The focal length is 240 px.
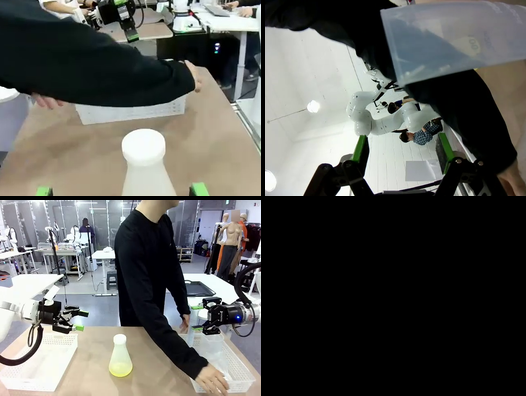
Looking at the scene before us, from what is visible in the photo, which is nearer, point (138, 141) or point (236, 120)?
point (138, 141)

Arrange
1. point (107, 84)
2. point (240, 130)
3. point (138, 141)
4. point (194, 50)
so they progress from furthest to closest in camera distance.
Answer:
point (194, 50) > point (240, 130) > point (107, 84) > point (138, 141)

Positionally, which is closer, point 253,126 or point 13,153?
point 13,153

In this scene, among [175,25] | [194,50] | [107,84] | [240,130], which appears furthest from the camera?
[194,50]

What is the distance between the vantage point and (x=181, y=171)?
452 mm

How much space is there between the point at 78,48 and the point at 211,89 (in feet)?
1.61

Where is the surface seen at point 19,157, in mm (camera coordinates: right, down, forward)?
(-268, 140, 530)

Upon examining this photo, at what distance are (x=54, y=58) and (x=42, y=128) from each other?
356mm

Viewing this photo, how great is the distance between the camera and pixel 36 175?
1.558 feet

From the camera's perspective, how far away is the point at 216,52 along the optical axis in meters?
2.53

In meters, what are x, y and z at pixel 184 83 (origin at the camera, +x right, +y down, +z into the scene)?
(0.107, -0.030, 0.472)

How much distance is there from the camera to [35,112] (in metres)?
0.71

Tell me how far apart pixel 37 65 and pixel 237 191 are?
396 mm

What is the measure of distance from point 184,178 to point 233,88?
86.97 inches

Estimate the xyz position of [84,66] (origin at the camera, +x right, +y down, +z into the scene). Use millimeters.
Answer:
(-68, -47, 356)

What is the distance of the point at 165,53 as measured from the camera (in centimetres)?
209.1

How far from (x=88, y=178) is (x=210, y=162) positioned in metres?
0.25

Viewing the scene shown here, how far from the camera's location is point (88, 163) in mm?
499

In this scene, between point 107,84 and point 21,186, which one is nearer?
point 107,84

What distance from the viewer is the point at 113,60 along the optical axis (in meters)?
0.37

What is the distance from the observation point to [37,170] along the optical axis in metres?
0.49

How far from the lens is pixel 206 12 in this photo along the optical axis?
2148mm

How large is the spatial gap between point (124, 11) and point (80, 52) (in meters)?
0.24
